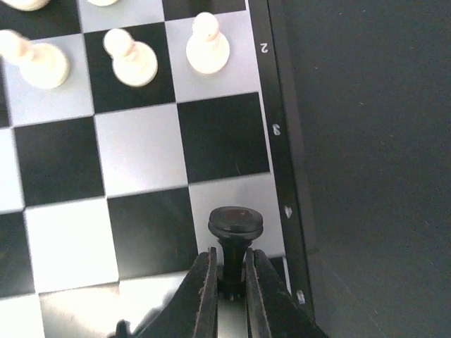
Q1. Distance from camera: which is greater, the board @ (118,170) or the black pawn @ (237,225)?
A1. the board

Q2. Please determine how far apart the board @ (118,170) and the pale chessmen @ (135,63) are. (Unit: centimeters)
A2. 4.0 cm

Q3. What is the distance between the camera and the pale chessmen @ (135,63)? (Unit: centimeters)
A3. 9.5 cm

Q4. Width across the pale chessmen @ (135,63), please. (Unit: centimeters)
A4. 1.5 cm

